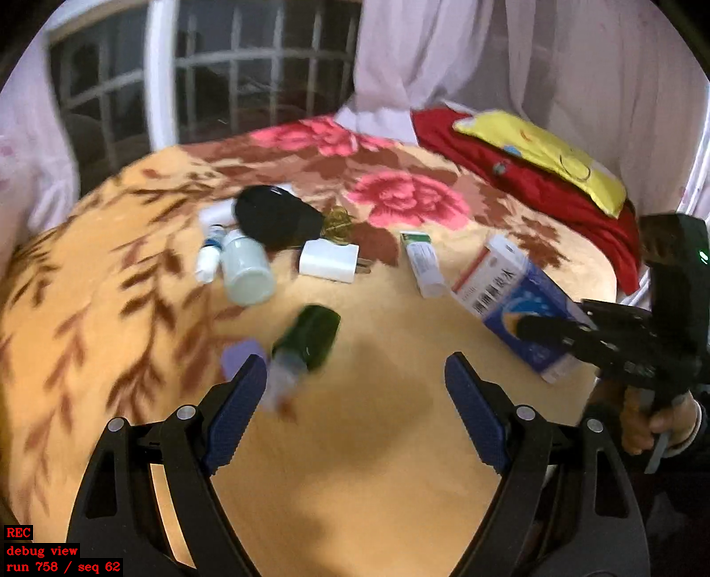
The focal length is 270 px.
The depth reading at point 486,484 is 10.9 cm.
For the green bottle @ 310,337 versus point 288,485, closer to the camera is point 288,485.
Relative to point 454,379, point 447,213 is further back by 28.0 cm.
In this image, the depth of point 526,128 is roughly 45.8 cm.
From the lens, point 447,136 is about 54.1 cm away.
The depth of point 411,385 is 16.1 cm.
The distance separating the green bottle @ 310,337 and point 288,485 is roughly 9.5 cm.
